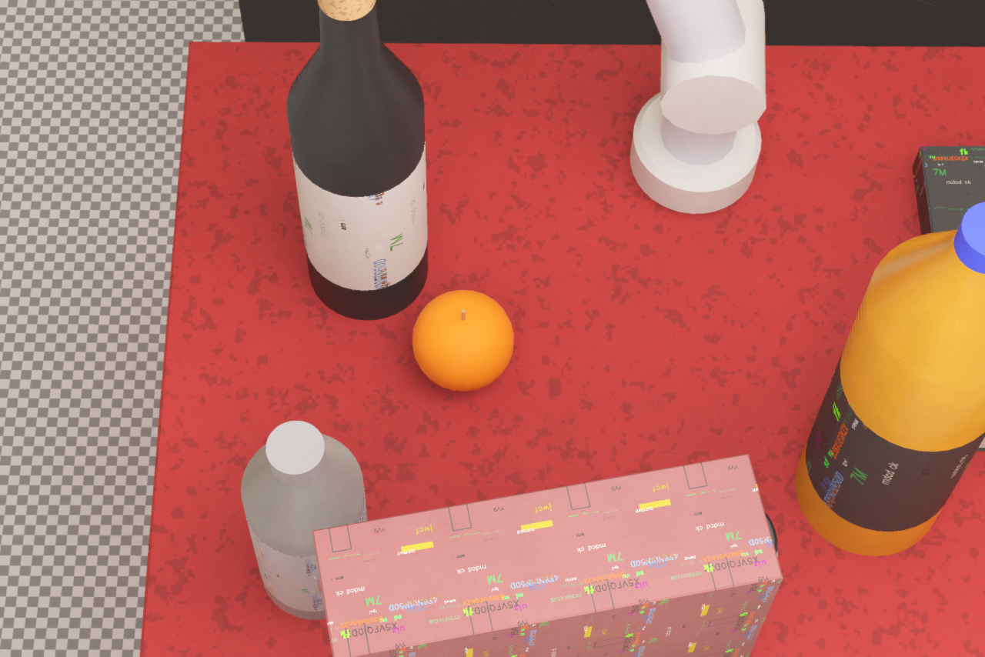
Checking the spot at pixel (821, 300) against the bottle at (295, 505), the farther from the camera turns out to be the spot at pixel (821, 300).
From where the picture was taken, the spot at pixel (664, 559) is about 0.85 m away.
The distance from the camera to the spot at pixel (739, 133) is 1.26 m.
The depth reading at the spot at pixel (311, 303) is 1.23 m.
